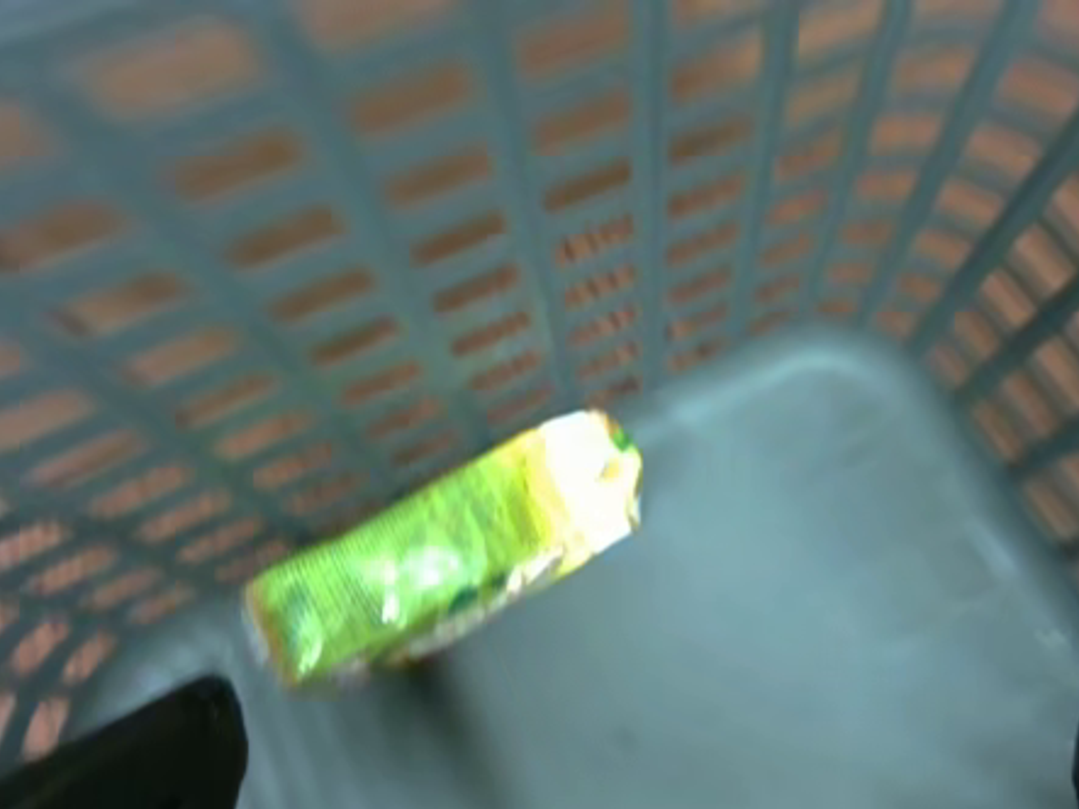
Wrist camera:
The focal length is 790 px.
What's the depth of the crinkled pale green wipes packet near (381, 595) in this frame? ~25.1 centimeters
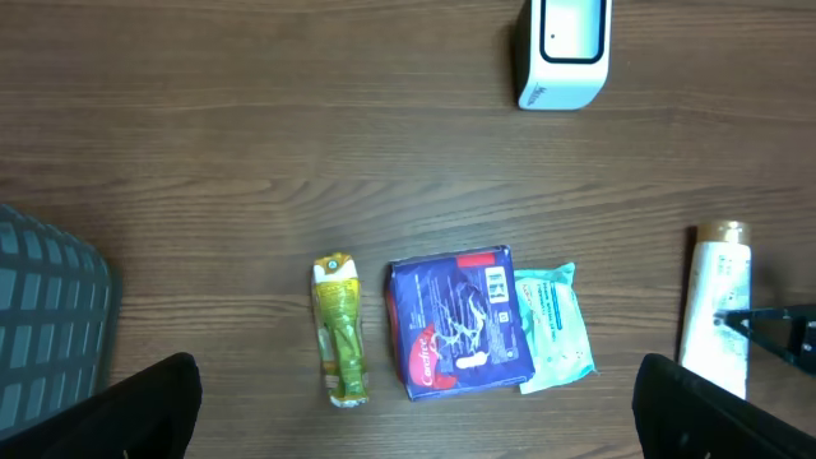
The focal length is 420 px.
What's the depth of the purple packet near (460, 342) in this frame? ~37.6 centimeters
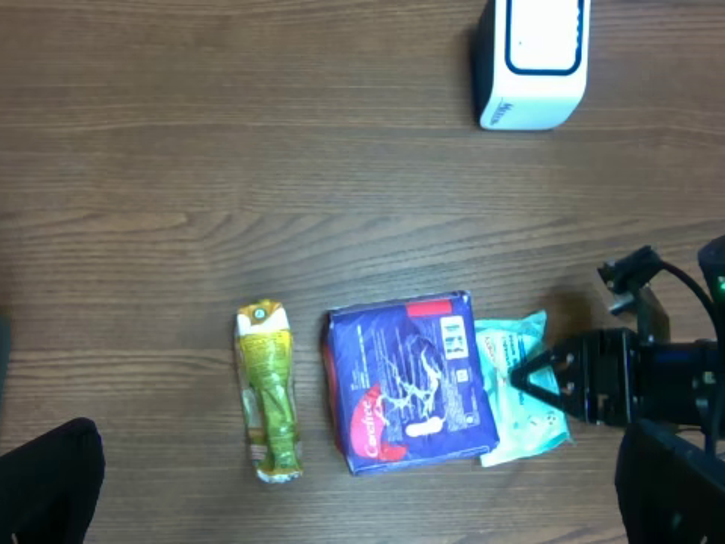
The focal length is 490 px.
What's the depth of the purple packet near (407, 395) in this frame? ~37.7 centimeters
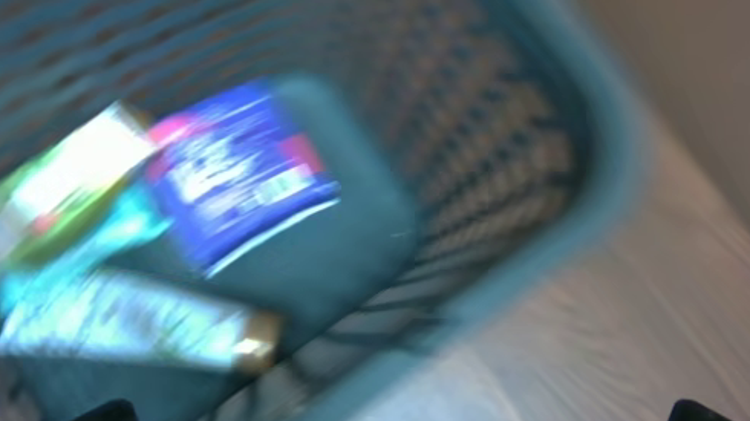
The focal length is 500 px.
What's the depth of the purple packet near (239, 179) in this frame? ~40.5 centimeters
